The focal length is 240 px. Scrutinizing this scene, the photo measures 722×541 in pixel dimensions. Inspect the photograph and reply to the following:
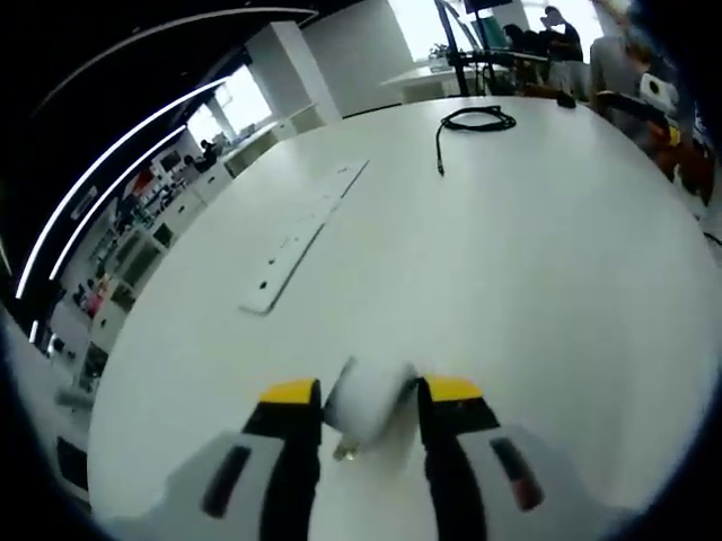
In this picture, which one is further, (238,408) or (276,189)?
(276,189)

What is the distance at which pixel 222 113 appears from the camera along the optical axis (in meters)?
4.202

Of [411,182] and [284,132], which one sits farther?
[284,132]

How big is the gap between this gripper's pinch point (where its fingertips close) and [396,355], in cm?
3.4

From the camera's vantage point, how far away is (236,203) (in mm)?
510

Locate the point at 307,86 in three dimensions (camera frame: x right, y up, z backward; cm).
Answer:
(-99.9, 315.6, -309.4)

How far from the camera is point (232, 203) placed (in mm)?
526

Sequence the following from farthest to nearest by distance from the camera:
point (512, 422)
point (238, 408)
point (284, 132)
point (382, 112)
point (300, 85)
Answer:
point (300, 85)
point (284, 132)
point (382, 112)
point (238, 408)
point (512, 422)

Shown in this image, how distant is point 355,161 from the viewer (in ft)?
1.280

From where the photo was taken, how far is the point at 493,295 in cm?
15.0

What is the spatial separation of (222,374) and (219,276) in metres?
0.169

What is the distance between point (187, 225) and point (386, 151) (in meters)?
1.961

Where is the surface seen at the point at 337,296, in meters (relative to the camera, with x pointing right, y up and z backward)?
(-0.024, -0.023, -0.201)

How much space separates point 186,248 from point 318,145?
1.439ft

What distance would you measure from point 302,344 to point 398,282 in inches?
3.62

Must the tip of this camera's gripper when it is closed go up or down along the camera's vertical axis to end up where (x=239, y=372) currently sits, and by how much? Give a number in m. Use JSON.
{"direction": "down", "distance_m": 0.043}

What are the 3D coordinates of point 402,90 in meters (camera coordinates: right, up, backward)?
(0.347, 1.704, -1.771)

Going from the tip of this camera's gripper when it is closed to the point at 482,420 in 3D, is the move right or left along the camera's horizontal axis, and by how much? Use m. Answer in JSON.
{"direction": "right", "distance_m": 0.043}

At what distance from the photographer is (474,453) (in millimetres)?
48

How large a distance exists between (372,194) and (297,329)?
7.45 inches

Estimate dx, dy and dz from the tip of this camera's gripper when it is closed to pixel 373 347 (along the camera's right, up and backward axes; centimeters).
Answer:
(0.8, -0.3, -3.4)

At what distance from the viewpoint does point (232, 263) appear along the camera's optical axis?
0.312m

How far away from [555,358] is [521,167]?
0.781ft

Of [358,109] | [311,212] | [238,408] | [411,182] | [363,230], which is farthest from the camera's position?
[358,109]

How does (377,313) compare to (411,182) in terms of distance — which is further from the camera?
(411,182)

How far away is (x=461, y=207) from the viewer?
0.219m

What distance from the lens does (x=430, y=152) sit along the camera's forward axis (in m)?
0.324
